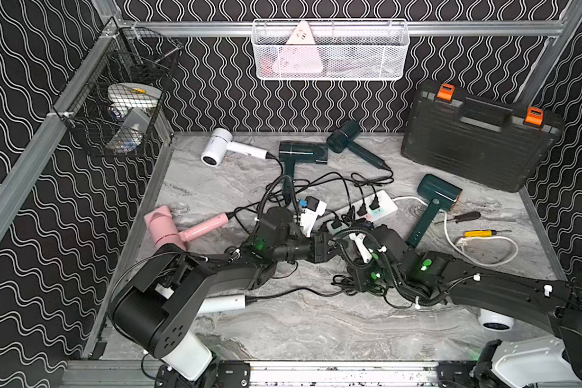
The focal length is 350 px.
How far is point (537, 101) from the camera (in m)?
1.092
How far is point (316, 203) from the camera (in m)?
0.818
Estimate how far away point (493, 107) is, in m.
0.918
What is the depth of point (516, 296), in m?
0.497
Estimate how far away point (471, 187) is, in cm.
110.1
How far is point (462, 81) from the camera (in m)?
1.112
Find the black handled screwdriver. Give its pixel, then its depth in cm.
(474, 214), 102.1 cm
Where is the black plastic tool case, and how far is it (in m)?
(501, 146), 0.947 m
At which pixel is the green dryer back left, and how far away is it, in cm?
(291, 152), 110.3 cm
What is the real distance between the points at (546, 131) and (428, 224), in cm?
37.1
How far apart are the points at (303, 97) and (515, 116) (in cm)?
61.9
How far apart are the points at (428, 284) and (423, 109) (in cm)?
52.8
